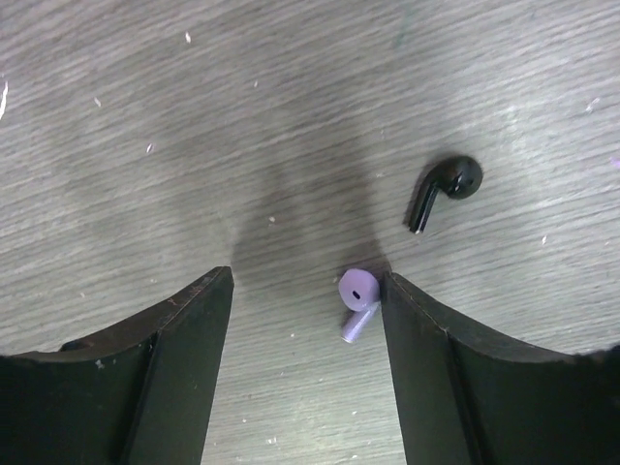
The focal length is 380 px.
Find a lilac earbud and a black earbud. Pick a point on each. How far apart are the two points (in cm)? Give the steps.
Lilac earbud: at (358, 286), depth ≈ 14.6 cm
Black earbud: at (457, 176), depth ≈ 12.5 cm
Difference in the image plane ≈ 4.9 cm
Depth difference = 14.6 - 12.5 = 2.1 cm
Straight-line distance = sqrt(difference in the image plane^2 + depth difference^2) = sqrt(4.9^2 + 2.1^2) = 5.3 cm
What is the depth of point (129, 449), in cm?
7.0
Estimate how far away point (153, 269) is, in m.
0.162
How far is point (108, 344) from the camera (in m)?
0.074
